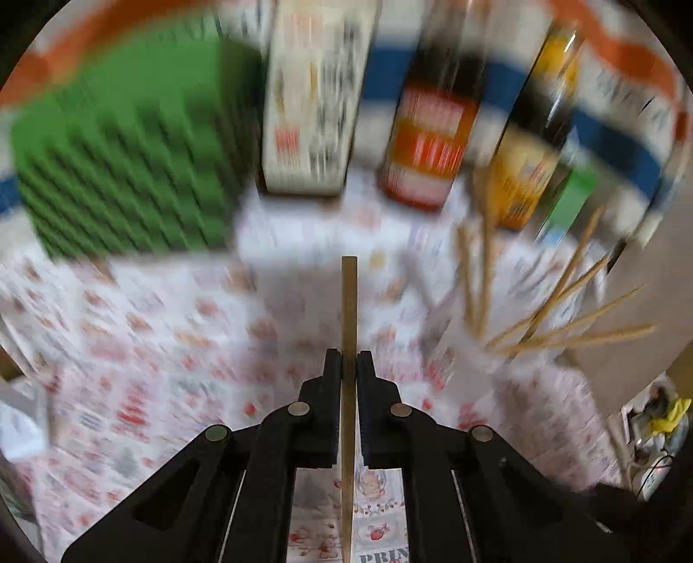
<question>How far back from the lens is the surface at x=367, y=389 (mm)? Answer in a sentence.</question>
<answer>From the lens, the surface at x=367, y=389 is about 90 millimeters away.</answer>
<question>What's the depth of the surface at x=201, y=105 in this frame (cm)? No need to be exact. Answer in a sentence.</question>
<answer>The surface at x=201, y=105 sits 8 centimeters from the camera.</answer>
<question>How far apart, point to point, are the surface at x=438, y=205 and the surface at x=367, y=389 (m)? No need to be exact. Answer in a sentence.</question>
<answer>The distance from the surface at x=438, y=205 to the surface at x=367, y=389 is 0.18 meters.</answer>
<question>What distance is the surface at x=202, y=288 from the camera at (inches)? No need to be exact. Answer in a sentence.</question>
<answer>Relative to the camera, the surface at x=202, y=288 sits at a depth of 8 inches.</answer>
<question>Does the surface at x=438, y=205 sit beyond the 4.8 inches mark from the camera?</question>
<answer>Yes</answer>
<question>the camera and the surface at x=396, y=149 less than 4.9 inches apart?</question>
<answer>No</answer>
